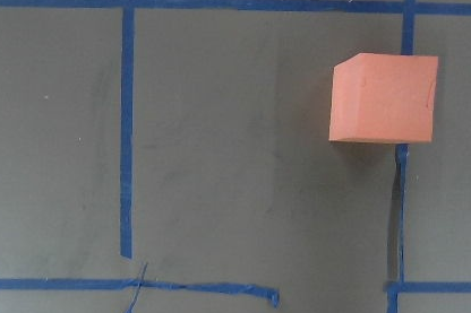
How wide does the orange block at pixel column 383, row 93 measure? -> A gripper closing on the orange block at pixel column 383, row 93 needs an opening of about 7.7 cm.
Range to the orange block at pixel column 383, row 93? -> The depth of the orange block at pixel column 383, row 93 is 39.2 cm.
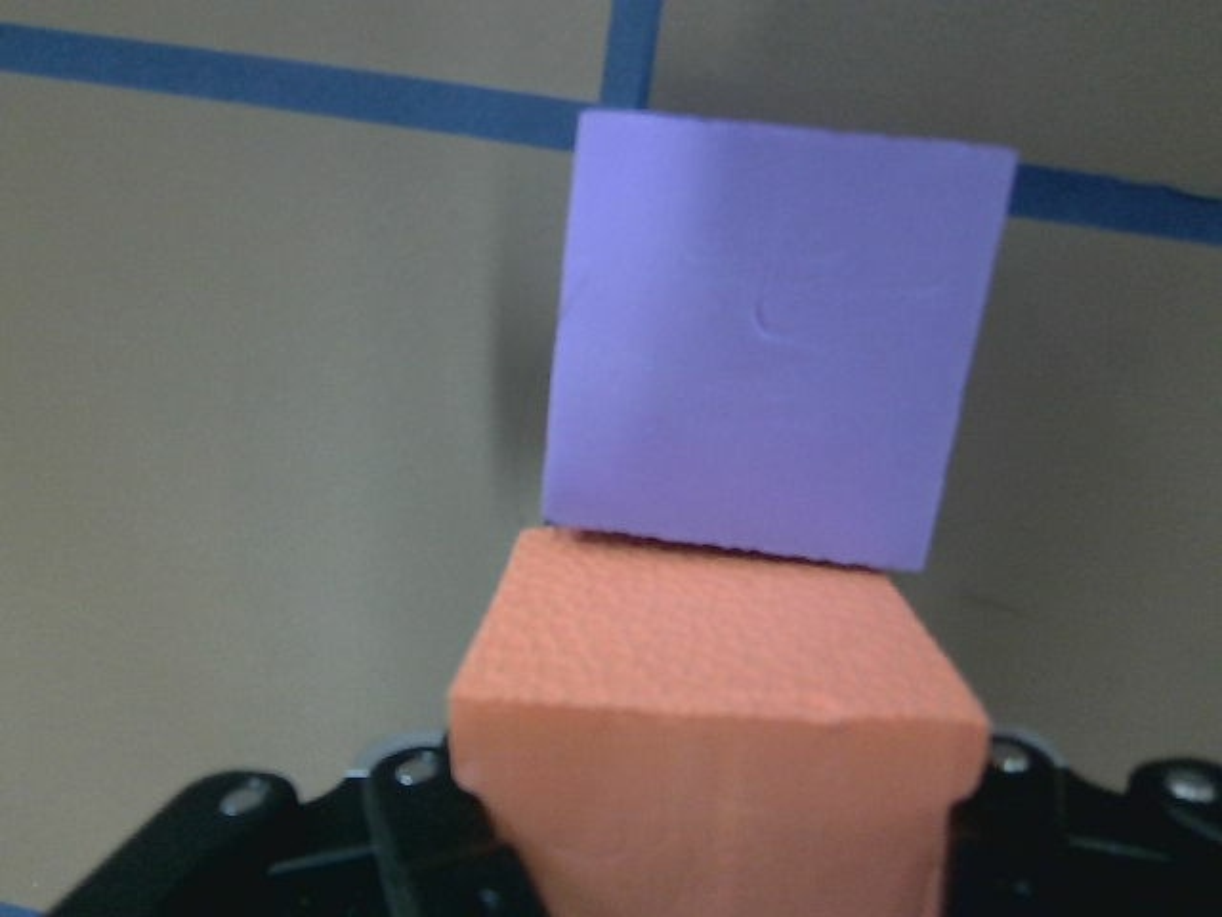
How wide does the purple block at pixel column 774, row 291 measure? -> A gripper closing on the purple block at pixel column 774, row 291 needs an opening of about 5.6 cm.
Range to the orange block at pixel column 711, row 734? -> The depth of the orange block at pixel column 711, row 734 is 10.1 cm.
